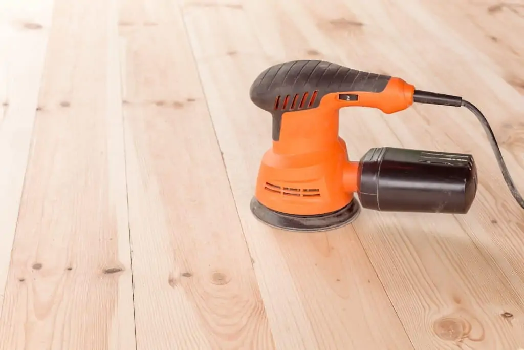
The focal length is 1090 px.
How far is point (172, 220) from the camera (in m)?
1.32
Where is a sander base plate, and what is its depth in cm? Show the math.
Pixel: (306, 220)
Endpoints: (254, 214), (355, 218)
Size in the image = sqrt((355 - 254)^2 + (218 - 214)^2) = 101 px
True size ≈ 12.2 cm
Depth = focal length * true size / size in the image = 1090 * 12.2 / 101 = 131.7 cm
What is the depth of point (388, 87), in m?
1.21
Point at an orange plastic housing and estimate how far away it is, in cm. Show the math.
Pixel: (319, 153)
Endpoints: (268, 206), (393, 78)
Size in the image = sqrt((393 - 268)^2 + (206 - 78)^2) = 179 px
True size ≈ 20.9 cm
Depth = focal length * true size / size in the image = 1090 * 20.9 / 179 = 127.3 cm
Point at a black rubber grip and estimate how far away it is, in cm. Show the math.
Pixel: (307, 86)
Endpoints: (249, 95), (389, 75)
Size in the image = sqrt((389 - 249)^2 + (95 - 75)^2) = 141 px
True size ≈ 15.9 cm
Depth = focal length * true size / size in the image = 1090 * 15.9 / 141 = 122.9 cm
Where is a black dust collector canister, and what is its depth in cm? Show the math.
Pixel: (416, 180)
Endpoints: (358, 178), (476, 183)
Size in the image = sqrt((476 - 358)^2 + (183 - 178)^2) = 118 px
True size ≈ 13.4 cm
Depth = focal length * true size / size in the image = 1090 * 13.4 / 118 = 123.8 cm
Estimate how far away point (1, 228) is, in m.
1.30
